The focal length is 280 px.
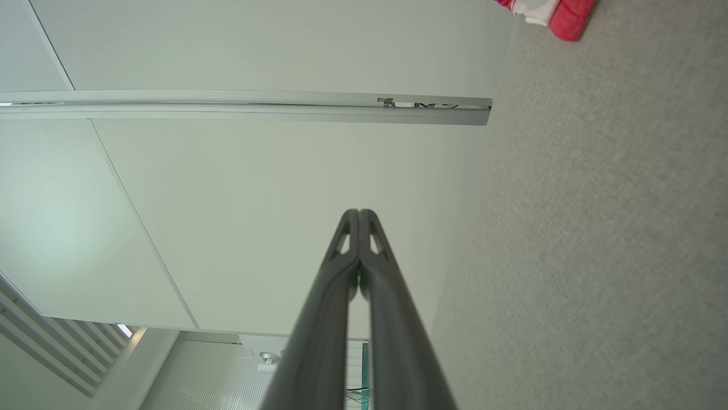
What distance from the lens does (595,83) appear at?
0.586 ft

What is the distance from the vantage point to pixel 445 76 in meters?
0.616

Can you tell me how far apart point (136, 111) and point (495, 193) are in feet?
2.775

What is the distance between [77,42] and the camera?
598mm

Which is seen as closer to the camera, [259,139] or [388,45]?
[388,45]

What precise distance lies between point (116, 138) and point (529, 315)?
0.987m

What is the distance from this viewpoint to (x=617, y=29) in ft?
0.530

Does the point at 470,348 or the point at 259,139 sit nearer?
the point at 470,348

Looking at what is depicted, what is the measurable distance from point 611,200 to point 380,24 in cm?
54.9

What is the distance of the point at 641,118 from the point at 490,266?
0.712 feet

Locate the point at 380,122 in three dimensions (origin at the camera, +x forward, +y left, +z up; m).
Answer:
(0.682, -0.043, 0.192)

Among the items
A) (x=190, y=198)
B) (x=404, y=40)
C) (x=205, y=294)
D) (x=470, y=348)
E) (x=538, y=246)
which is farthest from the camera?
(x=205, y=294)

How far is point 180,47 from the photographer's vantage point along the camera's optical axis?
60.1 cm

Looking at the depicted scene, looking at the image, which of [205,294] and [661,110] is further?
[205,294]

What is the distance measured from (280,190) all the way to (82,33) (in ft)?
1.848

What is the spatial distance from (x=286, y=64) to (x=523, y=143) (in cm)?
53.5

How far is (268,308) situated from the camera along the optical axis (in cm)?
115.9

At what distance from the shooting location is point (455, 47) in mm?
583

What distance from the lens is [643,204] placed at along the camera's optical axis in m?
0.144

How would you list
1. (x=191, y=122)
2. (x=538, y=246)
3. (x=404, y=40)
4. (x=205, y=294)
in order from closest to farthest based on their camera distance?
1. (x=538, y=246)
2. (x=404, y=40)
3. (x=191, y=122)
4. (x=205, y=294)

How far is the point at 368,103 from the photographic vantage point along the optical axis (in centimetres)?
65.8

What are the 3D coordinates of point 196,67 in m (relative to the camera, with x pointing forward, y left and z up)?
(0.625, 0.380, 0.303)

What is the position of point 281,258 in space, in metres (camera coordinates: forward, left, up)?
(0.980, 0.287, -0.205)
